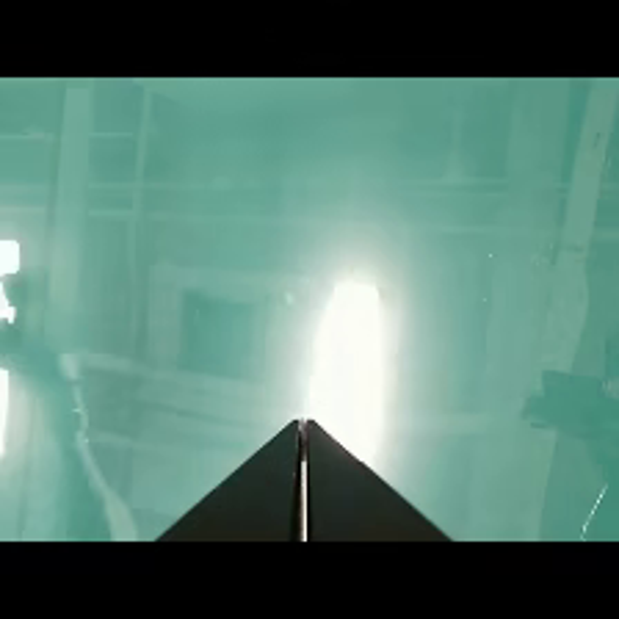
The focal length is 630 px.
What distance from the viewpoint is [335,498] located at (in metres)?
0.124

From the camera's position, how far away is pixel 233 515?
11.2cm

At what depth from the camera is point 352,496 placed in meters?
0.122

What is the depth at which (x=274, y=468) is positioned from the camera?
0.134 meters

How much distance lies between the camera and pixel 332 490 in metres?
0.128

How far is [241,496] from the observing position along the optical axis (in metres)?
0.120

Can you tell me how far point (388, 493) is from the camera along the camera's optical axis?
122 mm

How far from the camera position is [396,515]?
0.114 meters

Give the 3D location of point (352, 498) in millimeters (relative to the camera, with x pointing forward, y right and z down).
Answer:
(121, 16, 30)

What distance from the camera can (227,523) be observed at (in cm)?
10.8
